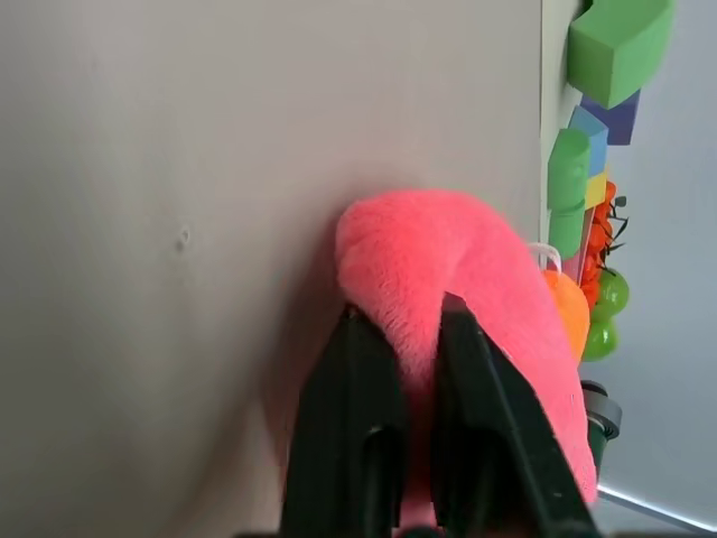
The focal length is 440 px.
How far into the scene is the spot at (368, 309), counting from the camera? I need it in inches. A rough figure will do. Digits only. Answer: 3
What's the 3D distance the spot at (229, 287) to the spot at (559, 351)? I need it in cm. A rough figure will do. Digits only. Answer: 9
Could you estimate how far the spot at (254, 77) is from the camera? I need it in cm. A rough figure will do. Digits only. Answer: 8
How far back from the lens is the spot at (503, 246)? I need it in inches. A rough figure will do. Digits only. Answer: 4
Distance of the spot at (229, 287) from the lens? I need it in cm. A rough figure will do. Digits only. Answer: 8
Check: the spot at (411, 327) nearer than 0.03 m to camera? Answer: No
